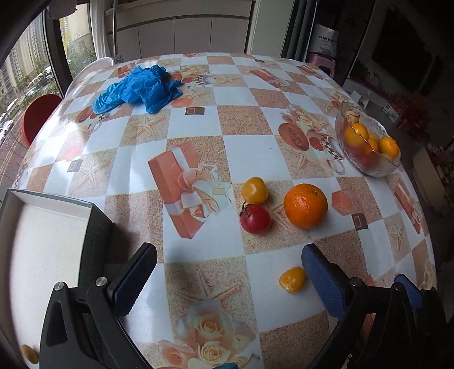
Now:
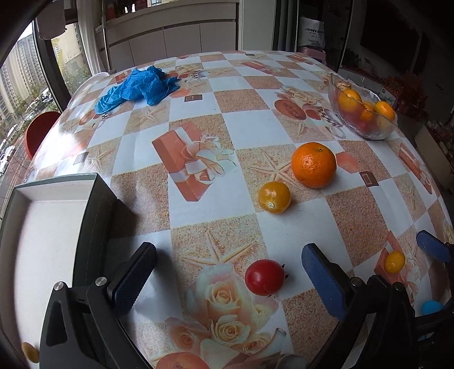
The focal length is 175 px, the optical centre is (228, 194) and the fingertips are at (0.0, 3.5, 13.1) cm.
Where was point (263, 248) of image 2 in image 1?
[248, 288]
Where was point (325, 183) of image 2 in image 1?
[316, 227]
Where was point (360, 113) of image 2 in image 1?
[364, 150]
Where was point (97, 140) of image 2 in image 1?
[92, 147]
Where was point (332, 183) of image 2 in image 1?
[323, 227]
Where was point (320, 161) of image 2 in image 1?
[313, 205]
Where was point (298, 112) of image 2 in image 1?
[302, 140]
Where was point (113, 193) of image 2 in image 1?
[108, 218]
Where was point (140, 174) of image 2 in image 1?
[134, 199]
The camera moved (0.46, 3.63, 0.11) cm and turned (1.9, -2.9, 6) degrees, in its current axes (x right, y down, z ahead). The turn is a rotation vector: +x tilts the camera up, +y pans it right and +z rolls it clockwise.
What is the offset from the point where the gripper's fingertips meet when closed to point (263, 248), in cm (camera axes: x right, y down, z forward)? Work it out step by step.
In image 1: (248, 288)
Lens distortion: too large to triangulate
Depth: about 11.3 cm
Right of the camera: about 2.3 cm
Down from the camera: about 3.7 cm
Offset = (right, down, depth) - fingertips = (2.3, 3.7, 11.3) - (0.0, 3.5, 13.1) = (2.3, 0.2, -1.8) cm
Is that point where the fingertips would close? maybe
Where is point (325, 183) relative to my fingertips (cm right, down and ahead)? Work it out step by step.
In image 1: (316, 227)
Lens distortion: too large to triangulate
Depth: about 12.5 cm
Right of the camera: about 7.8 cm
Down from the camera: about -0.8 cm
Offset = (right, down, depth) - fingertips = (7.8, -0.8, 12.5) - (0.0, 3.5, 13.1) = (7.8, -4.3, -0.6) cm
Is that point where the fingertips would close? no
